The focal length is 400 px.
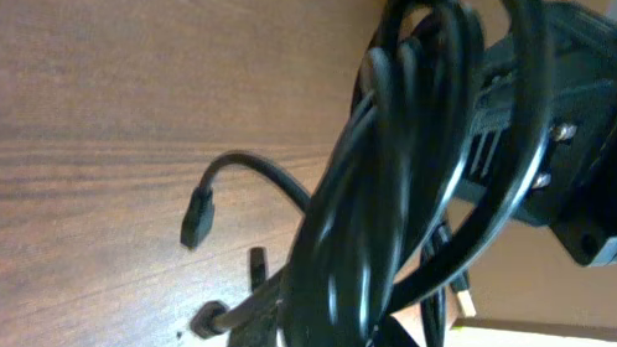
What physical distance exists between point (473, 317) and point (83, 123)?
900mm

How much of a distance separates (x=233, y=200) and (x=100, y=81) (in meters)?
0.152

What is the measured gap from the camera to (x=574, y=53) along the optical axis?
12.4 cm

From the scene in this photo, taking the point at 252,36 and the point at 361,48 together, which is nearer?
the point at 252,36

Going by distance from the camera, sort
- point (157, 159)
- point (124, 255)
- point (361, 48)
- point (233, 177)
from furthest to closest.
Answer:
1. point (361, 48)
2. point (233, 177)
3. point (157, 159)
4. point (124, 255)

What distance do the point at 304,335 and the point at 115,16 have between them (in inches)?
13.06

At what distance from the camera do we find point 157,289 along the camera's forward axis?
32.0 centimetres

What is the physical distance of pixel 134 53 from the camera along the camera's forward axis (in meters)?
0.342

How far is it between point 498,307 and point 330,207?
3.091 ft

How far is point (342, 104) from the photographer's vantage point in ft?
1.972

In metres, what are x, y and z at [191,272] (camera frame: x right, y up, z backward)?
(-0.100, -0.085, -0.348)

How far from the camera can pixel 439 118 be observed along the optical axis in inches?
3.26

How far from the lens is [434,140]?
3.24 inches

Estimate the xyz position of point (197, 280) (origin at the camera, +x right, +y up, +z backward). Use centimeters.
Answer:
(-9.5, -9.3, -35.0)

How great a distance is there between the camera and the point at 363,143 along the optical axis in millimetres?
84

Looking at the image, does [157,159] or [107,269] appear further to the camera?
[157,159]

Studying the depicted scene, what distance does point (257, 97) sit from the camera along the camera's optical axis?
45.3 cm

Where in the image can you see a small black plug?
(196,222)
